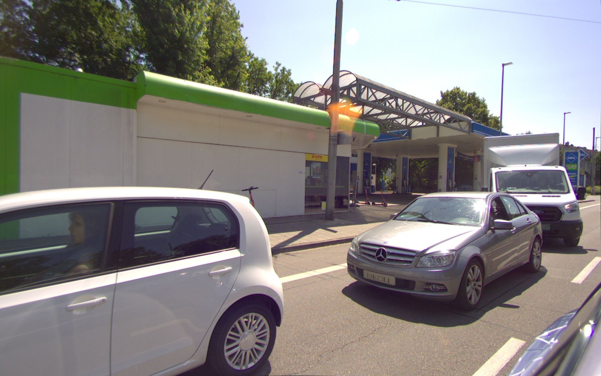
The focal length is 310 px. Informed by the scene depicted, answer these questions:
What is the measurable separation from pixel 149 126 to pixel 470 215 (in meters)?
8.03

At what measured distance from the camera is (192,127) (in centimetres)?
940

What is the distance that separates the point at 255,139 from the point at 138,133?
3746mm

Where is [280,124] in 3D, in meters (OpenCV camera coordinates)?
(-0.57, -2.12, 11.47)

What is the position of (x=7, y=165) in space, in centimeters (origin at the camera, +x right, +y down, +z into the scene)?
(-615, -38, 662)

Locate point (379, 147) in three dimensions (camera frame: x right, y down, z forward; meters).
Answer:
(8.44, -3.58, 31.41)

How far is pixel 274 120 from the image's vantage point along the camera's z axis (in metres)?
11.1

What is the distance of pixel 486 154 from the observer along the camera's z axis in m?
11.2

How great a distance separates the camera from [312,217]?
39.4ft

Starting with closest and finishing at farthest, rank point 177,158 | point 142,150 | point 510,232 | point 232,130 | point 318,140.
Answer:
point 510,232 → point 142,150 → point 177,158 → point 232,130 → point 318,140

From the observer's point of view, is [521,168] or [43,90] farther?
[521,168]

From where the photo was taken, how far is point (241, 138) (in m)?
10.4

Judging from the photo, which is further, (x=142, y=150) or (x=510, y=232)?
(x=142, y=150)

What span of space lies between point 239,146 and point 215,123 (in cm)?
109

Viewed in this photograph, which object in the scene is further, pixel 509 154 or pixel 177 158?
pixel 509 154

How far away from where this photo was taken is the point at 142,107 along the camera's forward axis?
851 cm

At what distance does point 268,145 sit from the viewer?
11131 mm

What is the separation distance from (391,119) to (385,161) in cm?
3300

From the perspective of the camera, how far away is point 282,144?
37.9 feet

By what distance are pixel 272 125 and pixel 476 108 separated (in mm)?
47484

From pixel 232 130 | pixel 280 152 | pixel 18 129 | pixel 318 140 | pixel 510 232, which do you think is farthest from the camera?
pixel 318 140

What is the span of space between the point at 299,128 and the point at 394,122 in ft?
42.8

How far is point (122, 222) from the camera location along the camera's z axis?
2586mm
